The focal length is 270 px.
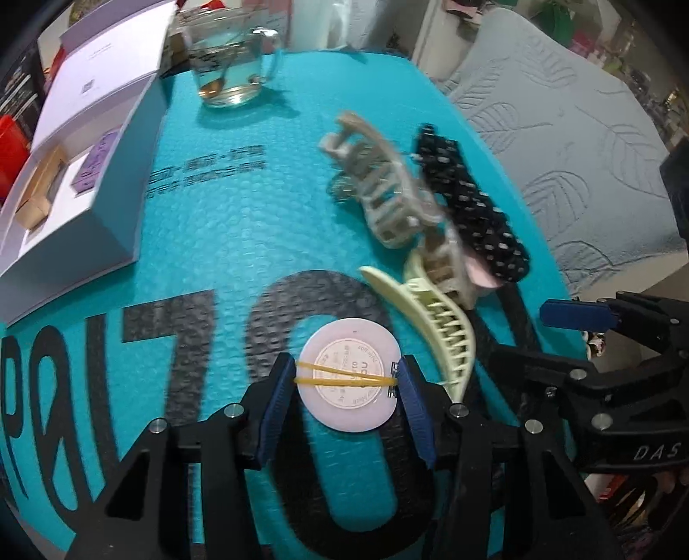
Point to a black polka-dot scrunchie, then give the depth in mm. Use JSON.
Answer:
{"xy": [470, 203], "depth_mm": 119}

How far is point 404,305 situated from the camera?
0.441 feet

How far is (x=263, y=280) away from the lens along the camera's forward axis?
14.3cm

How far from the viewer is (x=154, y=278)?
0.13m

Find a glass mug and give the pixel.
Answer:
(228, 65)

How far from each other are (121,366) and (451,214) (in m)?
0.21

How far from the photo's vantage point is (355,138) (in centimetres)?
12.7

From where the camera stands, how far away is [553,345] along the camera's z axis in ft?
0.48

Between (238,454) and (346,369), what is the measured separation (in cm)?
6.5

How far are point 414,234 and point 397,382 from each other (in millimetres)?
71

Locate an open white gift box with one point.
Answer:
(73, 172)

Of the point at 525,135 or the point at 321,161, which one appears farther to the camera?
the point at 525,135

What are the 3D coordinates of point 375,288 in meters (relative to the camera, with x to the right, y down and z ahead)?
(0.018, -0.002, 0.146)

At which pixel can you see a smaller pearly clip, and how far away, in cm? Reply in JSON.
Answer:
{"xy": [448, 263], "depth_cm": 13.0}

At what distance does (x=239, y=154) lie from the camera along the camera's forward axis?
0.18 meters

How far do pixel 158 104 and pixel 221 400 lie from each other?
0.961 feet

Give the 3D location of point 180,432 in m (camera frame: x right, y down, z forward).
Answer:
(-0.052, 0.045, 0.063)

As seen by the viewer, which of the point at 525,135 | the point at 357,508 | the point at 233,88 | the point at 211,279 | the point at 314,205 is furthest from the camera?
the point at 525,135

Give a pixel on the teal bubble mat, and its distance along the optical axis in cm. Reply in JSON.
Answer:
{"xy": [241, 241], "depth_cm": 15.0}

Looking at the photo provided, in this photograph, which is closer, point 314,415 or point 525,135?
point 314,415

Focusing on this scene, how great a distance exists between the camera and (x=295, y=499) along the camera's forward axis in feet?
0.33

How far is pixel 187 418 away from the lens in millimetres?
109

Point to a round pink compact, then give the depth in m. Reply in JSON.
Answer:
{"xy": [350, 374], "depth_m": 0.114}
